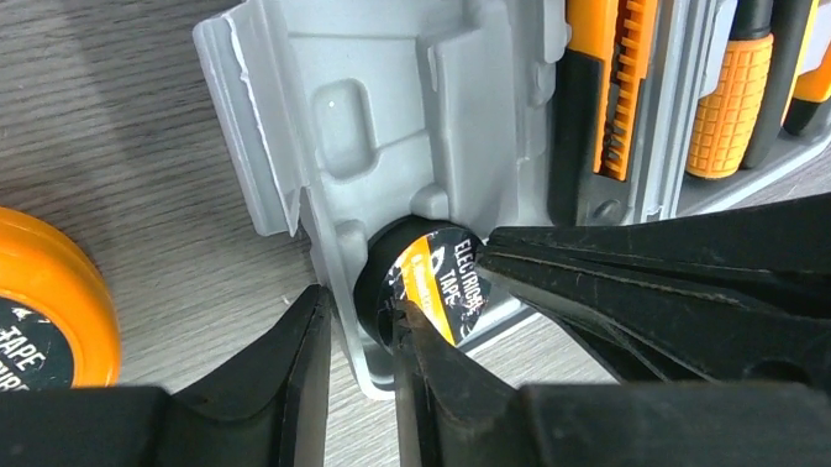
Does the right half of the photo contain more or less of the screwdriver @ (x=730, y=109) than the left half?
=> more
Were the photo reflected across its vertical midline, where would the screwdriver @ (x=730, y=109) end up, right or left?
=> left
